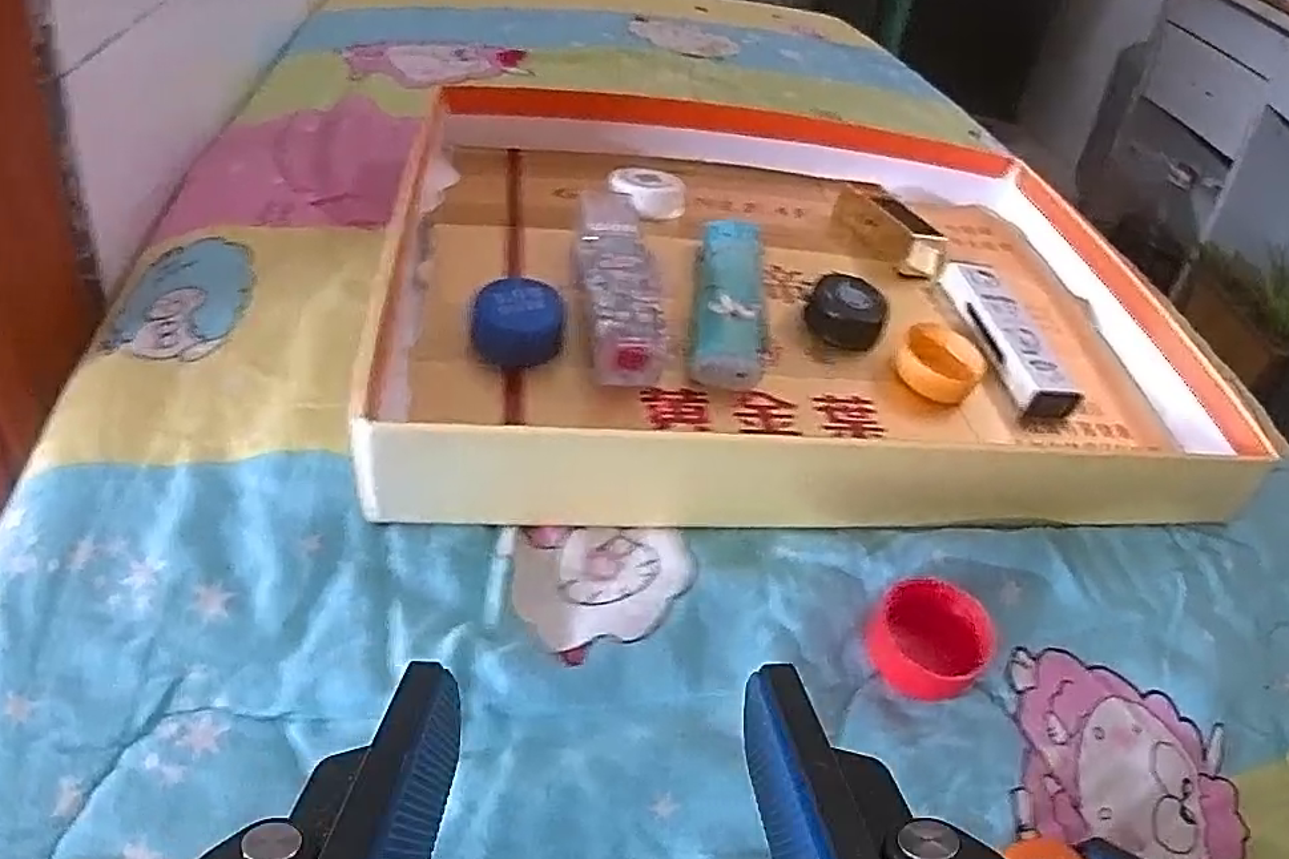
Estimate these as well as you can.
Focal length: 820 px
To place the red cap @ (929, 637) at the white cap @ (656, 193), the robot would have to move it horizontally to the left in the image.
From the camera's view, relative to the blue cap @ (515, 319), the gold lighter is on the right.
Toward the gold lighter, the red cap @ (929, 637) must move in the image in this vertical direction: up.
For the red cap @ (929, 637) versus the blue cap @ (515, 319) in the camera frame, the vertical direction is down.
